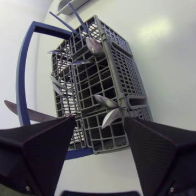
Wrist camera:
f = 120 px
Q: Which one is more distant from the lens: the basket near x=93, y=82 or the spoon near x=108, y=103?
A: basket
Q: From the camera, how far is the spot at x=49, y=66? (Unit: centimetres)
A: 51.6
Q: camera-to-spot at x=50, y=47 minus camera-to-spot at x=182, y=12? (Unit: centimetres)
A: 35.2
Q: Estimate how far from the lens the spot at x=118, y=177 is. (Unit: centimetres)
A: 27.4
